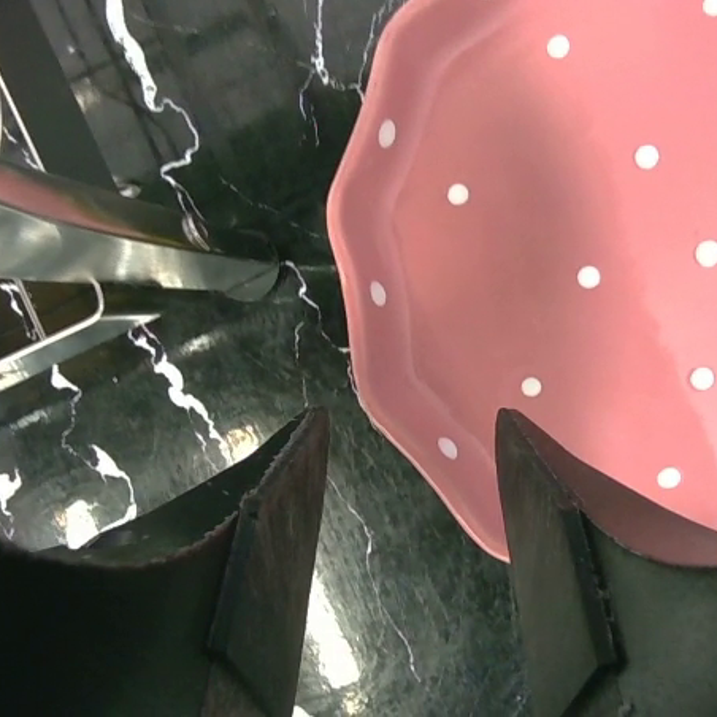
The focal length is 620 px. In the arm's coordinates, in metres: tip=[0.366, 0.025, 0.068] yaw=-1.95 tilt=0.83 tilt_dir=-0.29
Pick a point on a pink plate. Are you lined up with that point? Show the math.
Pink plate: at (649, 241)
Going straight down, the gripper lands at: (419, 408)
Offset right in the picture ≈ 0.065 m
Offset up in the picture ≈ 0.047 m
Picture right, in the arm's axes = (cos(yaw), sin(yaw)) = (cos(-1.95), sin(-1.95)) = (-0.370, -0.929)
Picture up, in the arm's axes = (-sin(yaw), cos(yaw)) = (0.929, -0.370)
Move = offset right * picture right + offset up * picture up = 0.065 * (-0.370, -0.929) + 0.047 * (0.929, -0.370) = (0.020, -0.078) m
Goal = tip + move = (0.366, 0.025) + (0.020, -0.078) = (0.386, -0.053) m
Length of the move = sqrt(0.020^2 + (-0.078)^2) = 0.081 m
Lined up (within 0.02 m)? 0.081 >= 0.02, so no
